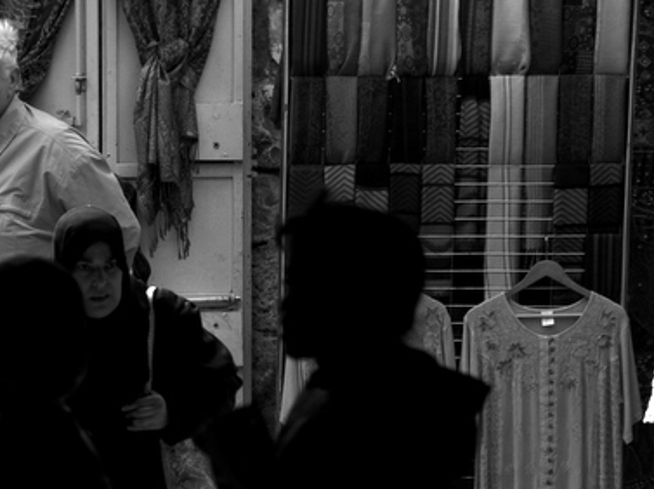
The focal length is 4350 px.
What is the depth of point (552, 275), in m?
15.922
